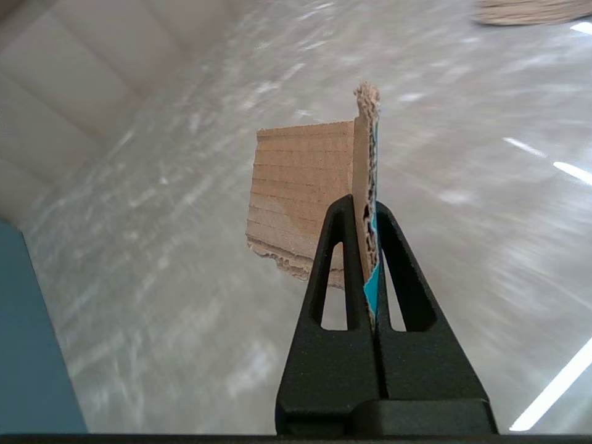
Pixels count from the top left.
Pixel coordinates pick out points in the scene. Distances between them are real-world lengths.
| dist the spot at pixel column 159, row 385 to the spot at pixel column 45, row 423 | 7.0 cm |
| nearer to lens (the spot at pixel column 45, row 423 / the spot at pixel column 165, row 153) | The spot at pixel column 45, row 423 |
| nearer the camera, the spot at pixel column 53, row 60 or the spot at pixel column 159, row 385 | The spot at pixel column 159, row 385 |
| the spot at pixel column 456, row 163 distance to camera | 26.6 cm |
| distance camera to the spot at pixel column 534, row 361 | 19.2 cm |
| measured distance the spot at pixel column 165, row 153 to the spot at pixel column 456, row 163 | 29.1 cm |
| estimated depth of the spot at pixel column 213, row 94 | 44.0 cm |
